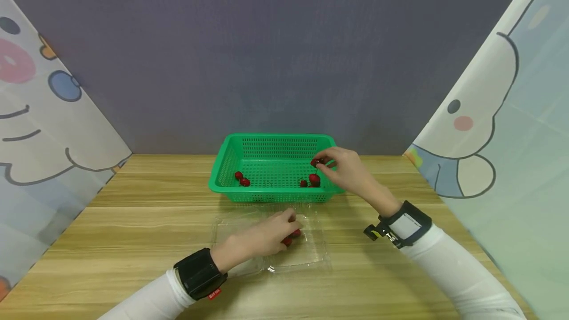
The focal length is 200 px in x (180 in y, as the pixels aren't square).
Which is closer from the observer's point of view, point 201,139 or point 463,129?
point 463,129

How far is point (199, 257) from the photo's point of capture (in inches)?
12.85

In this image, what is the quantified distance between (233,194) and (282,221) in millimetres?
185

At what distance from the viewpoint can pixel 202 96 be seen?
54.3cm

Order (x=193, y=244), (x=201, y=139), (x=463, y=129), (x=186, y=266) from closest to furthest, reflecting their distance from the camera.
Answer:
(x=186, y=266) < (x=193, y=244) < (x=463, y=129) < (x=201, y=139)

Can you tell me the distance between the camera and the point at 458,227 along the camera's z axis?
50.7cm

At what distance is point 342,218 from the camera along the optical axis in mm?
525

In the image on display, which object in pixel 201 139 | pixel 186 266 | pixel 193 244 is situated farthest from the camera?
pixel 201 139

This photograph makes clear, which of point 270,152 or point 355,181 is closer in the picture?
point 355,181

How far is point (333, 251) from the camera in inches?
18.20

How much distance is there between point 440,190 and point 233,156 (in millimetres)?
635

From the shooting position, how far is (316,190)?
0.541m

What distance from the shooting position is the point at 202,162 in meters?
0.673

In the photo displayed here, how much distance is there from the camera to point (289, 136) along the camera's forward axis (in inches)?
25.76

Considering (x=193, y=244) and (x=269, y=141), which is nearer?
(x=193, y=244)

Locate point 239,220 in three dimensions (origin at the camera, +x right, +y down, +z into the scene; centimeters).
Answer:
(-12.0, 17.2, 51.5)

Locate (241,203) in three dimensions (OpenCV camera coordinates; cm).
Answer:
(-12.4, 13.5, 55.5)

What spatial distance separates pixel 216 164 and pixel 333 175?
12.32 inches

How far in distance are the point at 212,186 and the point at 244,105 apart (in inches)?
10.56

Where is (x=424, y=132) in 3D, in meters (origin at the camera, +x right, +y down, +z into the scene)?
(0.451, -0.099, 0.652)

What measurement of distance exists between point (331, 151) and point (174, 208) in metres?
0.447

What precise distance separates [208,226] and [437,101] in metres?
0.737

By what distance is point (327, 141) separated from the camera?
646 millimetres
